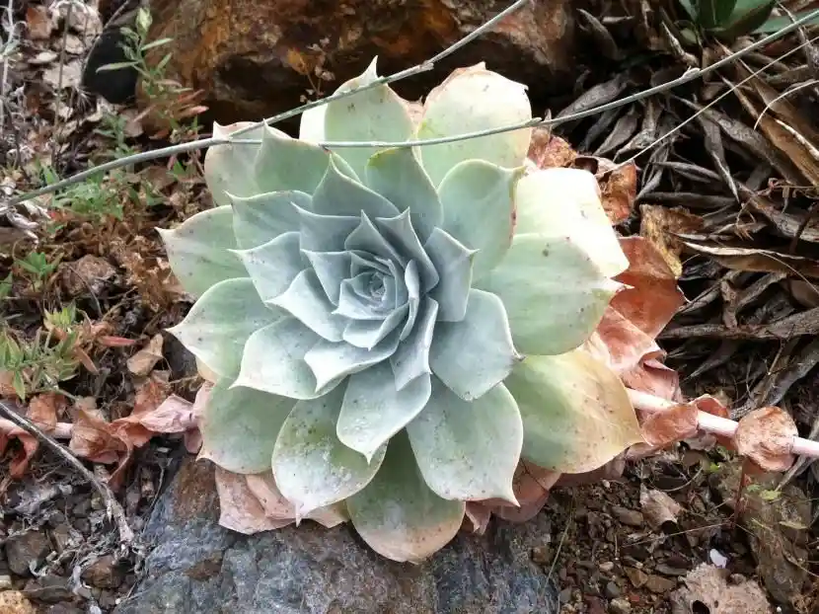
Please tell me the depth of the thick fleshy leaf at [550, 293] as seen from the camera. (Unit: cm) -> 67.6 centimetres.
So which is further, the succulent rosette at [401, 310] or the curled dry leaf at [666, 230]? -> The curled dry leaf.
